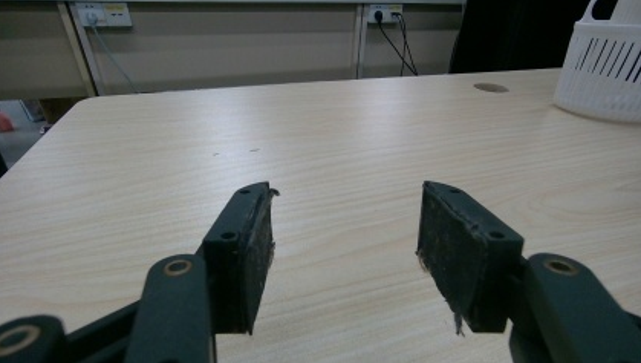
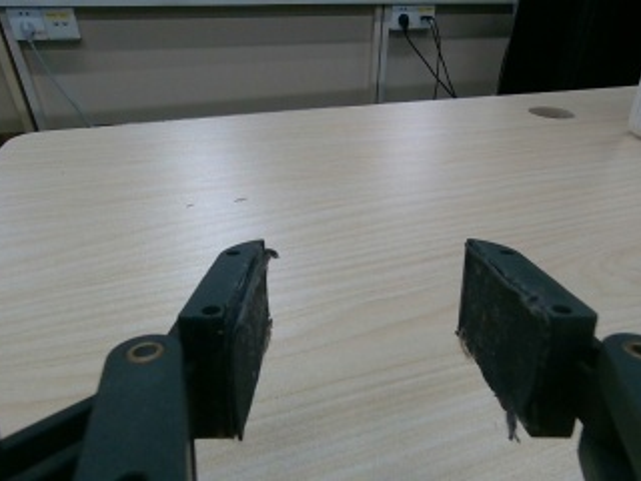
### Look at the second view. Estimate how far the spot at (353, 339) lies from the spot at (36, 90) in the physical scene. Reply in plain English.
Just about 60.5 in.

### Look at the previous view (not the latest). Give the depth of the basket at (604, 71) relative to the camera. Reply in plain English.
The depth is 13.9 in.

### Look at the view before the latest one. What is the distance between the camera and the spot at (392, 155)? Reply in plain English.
It's 11.8 in away.

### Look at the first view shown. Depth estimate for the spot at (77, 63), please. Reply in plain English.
Approximately 50.7 in.

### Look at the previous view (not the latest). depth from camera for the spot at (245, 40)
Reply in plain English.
Estimated at 57.1 in.

